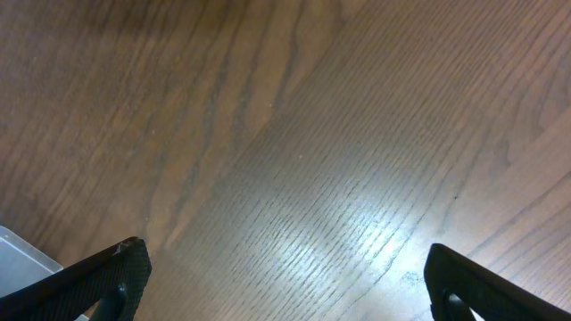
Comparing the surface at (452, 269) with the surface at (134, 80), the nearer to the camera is the surface at (452, 269).
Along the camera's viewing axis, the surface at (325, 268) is 9.8 inches out.
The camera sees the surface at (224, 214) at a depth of 9.1 inches.
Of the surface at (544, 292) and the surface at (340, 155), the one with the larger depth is the surface at (544, 292).
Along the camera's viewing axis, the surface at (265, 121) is 8.4 inches out.
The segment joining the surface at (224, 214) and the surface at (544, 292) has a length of 12.1 inches.
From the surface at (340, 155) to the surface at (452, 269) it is 5.8 inches.
